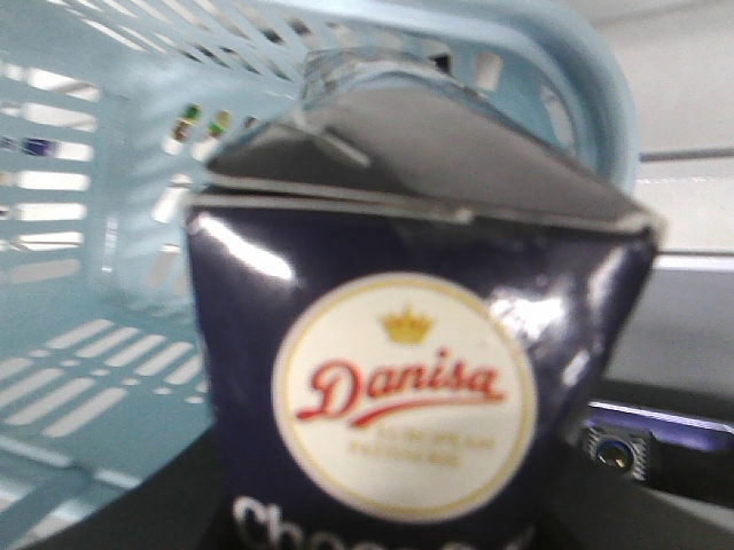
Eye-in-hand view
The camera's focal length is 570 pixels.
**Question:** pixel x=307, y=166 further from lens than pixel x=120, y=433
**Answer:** No.

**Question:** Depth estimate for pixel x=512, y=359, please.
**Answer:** 6.1 centimeters.

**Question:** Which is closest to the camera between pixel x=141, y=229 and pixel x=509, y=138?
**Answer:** Pixel x=509, y=138.

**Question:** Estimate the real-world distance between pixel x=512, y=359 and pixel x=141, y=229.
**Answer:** 31.5 centimeters.

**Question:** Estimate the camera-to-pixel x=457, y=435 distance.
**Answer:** 7.5 centimeters.

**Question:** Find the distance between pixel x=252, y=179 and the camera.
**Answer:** 6.1 centimeters.

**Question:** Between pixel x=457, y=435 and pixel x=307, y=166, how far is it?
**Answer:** 4.0 centimeters.

